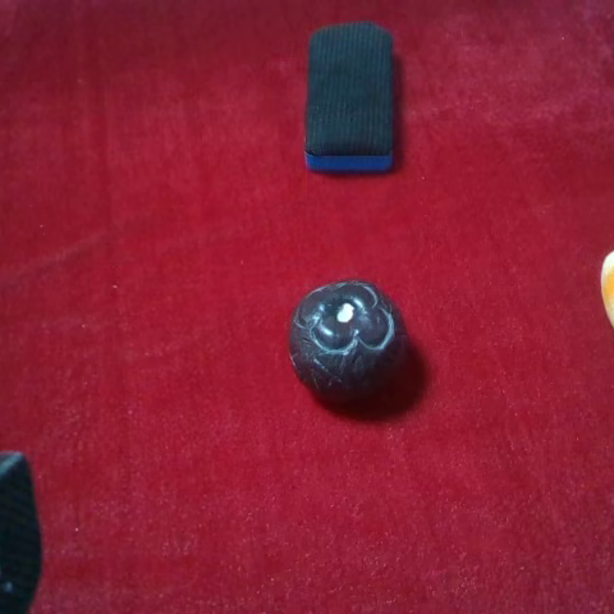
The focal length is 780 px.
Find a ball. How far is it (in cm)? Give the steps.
Position in the image: (348, 343)
Edge pixels: (292, 356), (403, 323)
Apparent size = √((403 − 292)² + (356 − 323)²) = 116 px
Actual size ≈ 5.6 cm
Distance = focal length × actual size ÷ apparent size = 780 × 5.6 ÷ 116 = 37.7 cm
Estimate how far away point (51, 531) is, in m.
0.371
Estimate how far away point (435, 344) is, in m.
0.415
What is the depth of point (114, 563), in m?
0.361
